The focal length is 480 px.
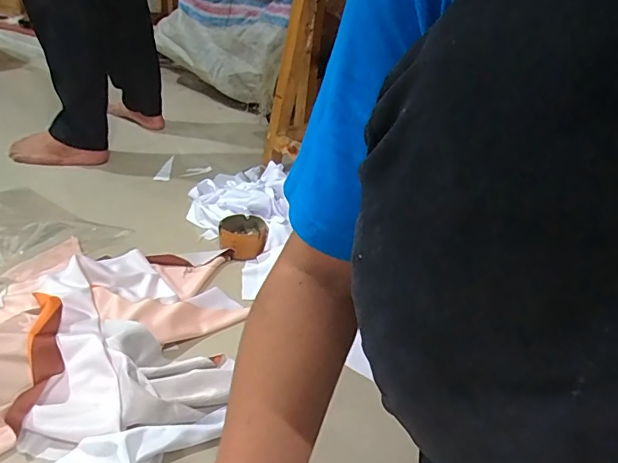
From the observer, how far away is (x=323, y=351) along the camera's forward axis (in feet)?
1.202

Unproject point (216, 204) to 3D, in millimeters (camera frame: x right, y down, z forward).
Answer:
(-180, -52, 927)

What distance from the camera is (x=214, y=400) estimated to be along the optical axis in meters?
0.549

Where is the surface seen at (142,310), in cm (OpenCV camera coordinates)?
(-22.2, 10.6, 63.5)

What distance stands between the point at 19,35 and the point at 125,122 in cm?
96.2

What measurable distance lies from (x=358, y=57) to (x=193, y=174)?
894mm

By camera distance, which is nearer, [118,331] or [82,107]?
[118,331]

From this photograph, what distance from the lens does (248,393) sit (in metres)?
0.337

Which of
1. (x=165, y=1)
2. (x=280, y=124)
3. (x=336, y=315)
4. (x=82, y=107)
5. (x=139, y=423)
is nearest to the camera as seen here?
(x=336, y=315)

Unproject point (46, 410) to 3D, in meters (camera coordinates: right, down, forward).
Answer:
(-0.271, 0.185, 0.493)

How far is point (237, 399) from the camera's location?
0.341 m

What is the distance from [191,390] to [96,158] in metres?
0.717

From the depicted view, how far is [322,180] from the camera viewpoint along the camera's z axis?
1.084ft

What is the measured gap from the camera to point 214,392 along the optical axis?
21.85 inches

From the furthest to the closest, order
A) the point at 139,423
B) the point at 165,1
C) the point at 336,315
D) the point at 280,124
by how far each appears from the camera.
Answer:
1. the point at 165,1
2. the point at 280,124
3. the point at 139,423
4. the point at 336,315

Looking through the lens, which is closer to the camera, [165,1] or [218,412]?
[218,412]

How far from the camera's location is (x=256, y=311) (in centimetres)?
37.8

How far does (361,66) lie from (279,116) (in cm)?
77.2

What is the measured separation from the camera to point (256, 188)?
0.929 m

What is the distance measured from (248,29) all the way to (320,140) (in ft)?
4.376

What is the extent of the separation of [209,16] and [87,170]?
34.27 inches

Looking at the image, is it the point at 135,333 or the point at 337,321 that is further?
the point at 135,333

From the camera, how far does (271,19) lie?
1.467m
